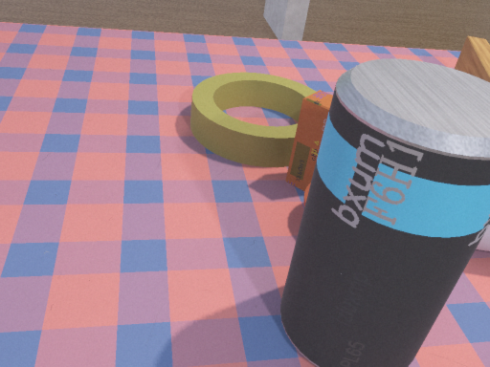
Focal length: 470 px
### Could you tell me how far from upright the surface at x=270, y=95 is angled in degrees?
0°

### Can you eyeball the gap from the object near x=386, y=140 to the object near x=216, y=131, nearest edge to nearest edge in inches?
3.9 inches

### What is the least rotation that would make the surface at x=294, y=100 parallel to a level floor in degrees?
90°

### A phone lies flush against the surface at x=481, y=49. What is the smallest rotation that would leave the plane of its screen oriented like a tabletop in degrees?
1°

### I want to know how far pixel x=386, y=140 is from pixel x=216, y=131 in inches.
7.8 inches

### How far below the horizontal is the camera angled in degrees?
36°

